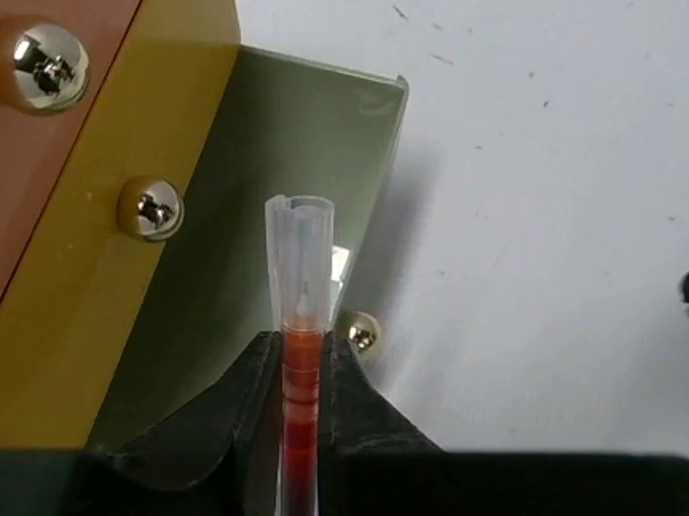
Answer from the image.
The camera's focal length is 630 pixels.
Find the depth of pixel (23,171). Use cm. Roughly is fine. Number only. 16
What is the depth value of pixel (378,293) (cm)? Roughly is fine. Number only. 34
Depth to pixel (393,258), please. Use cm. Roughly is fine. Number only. 35
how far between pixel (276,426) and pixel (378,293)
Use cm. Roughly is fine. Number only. 22
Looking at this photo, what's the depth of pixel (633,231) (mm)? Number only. 353
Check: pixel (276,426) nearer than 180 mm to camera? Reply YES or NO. YES.
